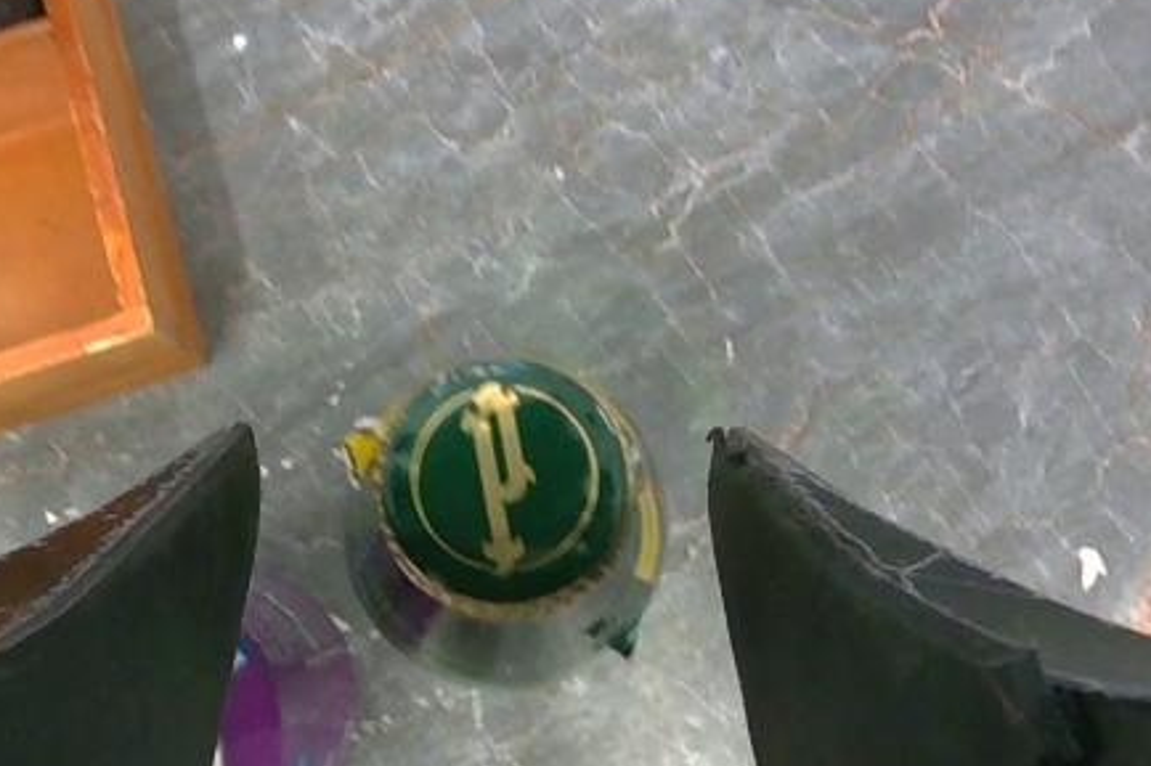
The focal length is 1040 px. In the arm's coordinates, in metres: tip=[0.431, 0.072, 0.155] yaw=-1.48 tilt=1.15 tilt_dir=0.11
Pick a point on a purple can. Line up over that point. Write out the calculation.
Purple can: pixel (290, 706)
Spot straight below the gripper: (480, 462)
Error right in the image ≈ -0.038 m
Error up in the image ≈ -0.038 m
Image right, in the arm's axes = (cos(yaw), sin(yaw)) = (cos(-1.48), sin(-1.48)) = (0.091, -0.996)
Image up, in the arm's axes = (-sin(yaw), cos(yaw)) = (0.996, 0.091)
Move = error right * image right + error up * image up = -0.038 * (0.091, -0.996) + (-0.038) * (0.996, 0.091) = (-0.041, 0.034) m
Goal = tip + move = (0.431, 0.072) + (-0.041, 0.034) = (0.390, 0.106) m
Length of the move = sqrt((-0.041)^2 + 0.034^2) = 0.053 m
Lined up already (within 0.02 m)? 0.053 >= 0.02, so no
